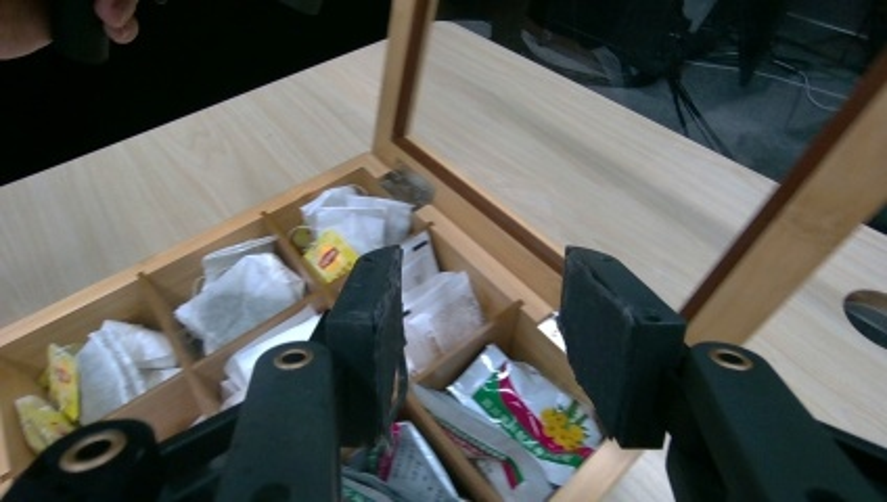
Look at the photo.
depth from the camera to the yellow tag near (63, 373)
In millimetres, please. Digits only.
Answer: 214
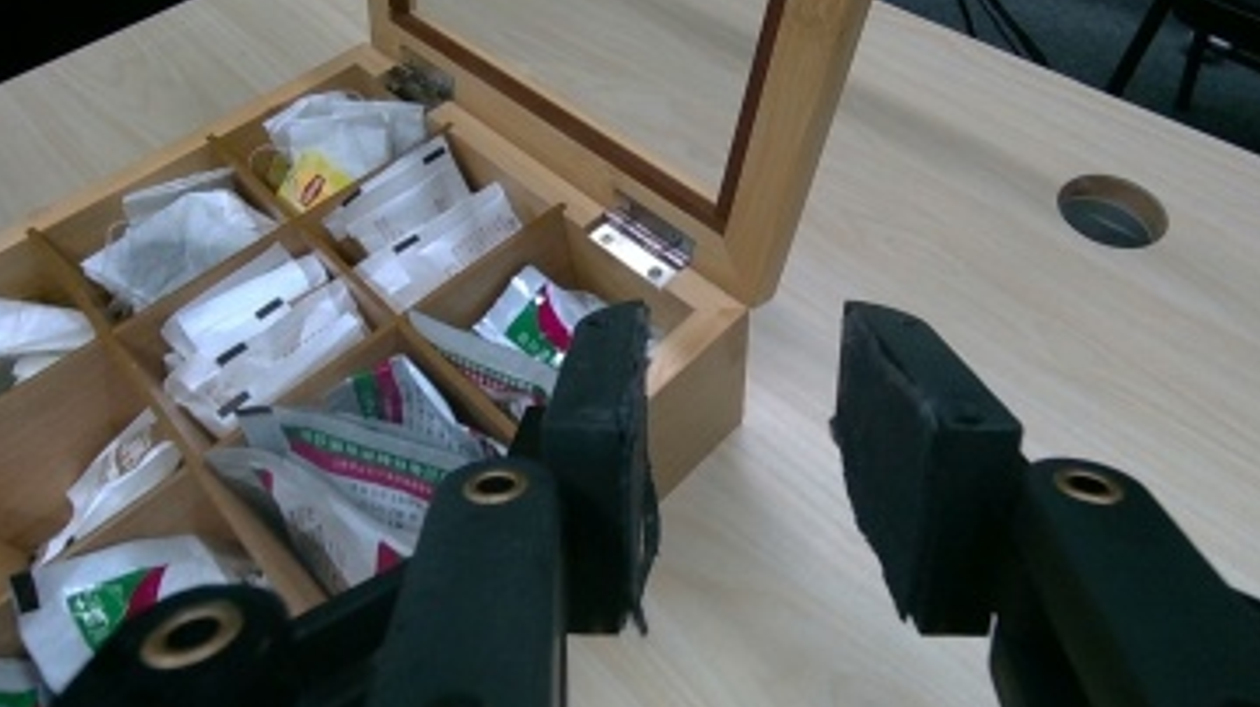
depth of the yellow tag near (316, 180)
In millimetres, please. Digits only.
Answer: 306
